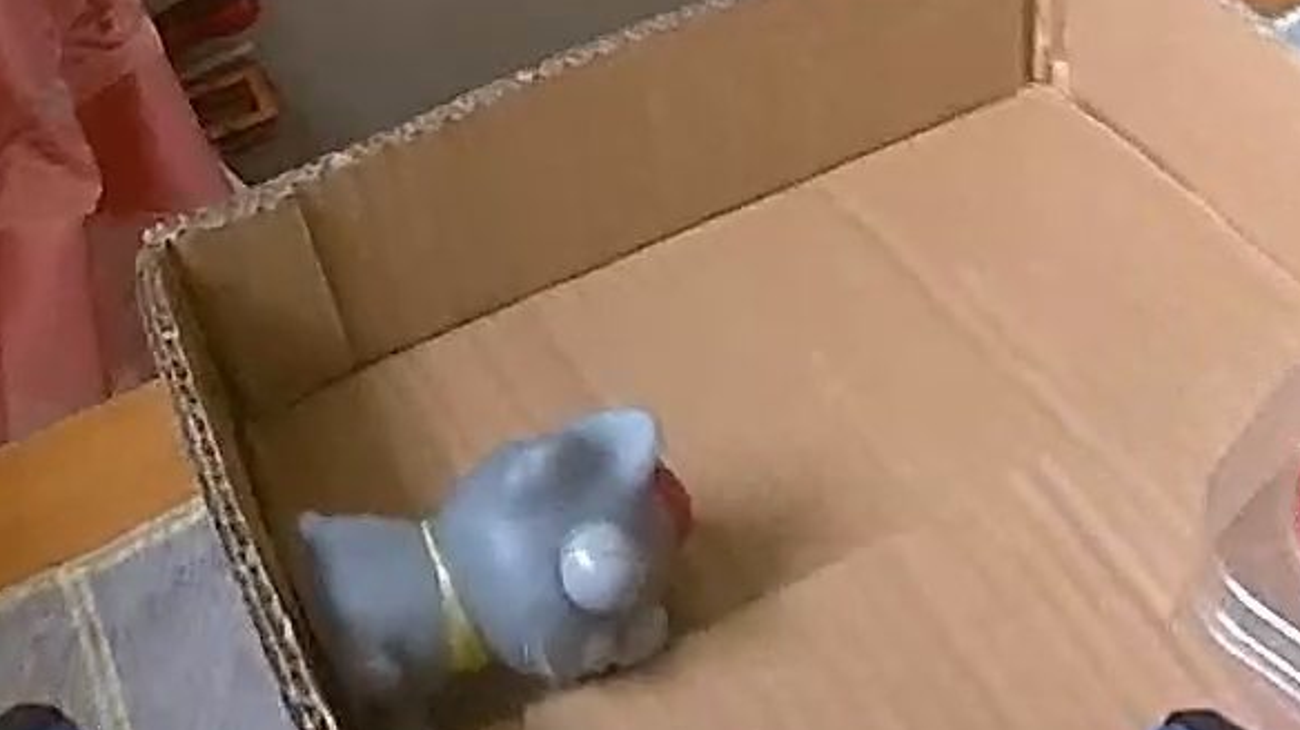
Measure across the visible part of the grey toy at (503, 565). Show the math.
Real span ≈ 4.2 cm
Edge pixels: (469, 470), (545, 684)
Apparent span = √((545 − 469)² + (684 − 470)²) = 227 px
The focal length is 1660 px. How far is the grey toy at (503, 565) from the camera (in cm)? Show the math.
Distance = focal length × real span ÷ apparent span = 1660 × 4.2 ÷ 227 = 30.7 cm
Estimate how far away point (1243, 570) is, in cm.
28.2
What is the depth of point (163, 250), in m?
0.355
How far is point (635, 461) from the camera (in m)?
0.303
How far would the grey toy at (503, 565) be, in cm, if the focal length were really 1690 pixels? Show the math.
Distance = focal length × real span ÷ apparent span = 1690 × 4.2 ÷ 227 = 31.3 cm
